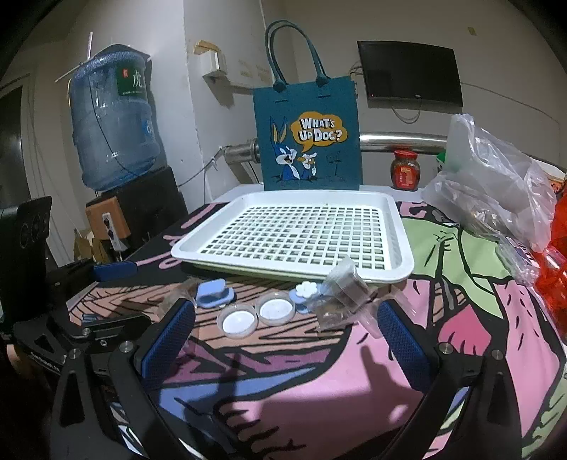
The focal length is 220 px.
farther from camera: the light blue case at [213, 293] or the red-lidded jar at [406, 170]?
red-lidded jar
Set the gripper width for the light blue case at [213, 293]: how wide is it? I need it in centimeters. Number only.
3.0
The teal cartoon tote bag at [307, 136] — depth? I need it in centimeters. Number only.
50.0
